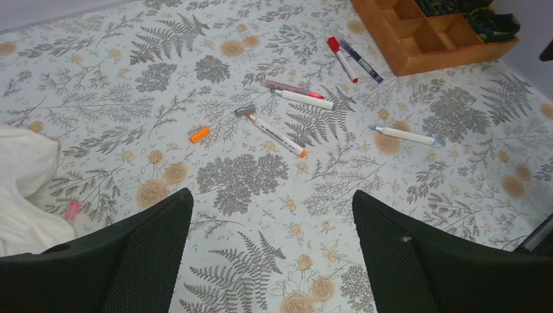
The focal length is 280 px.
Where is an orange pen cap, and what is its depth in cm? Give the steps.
Location: (202, 133)
Endpoints: (191, 140), (209, 128)
Size in the image = √((209 - 191)² + (140 - 128)²) = 22 px
Real size ≈ 3.2 cm
Distance from the camera = focal length × real size / size in the image = 280 × 3.2 / 22 = 40.7 cm
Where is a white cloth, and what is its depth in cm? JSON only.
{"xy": [35, 229], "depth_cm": 30.5}
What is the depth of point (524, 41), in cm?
59.4
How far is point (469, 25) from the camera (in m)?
0.54
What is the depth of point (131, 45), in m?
0.47
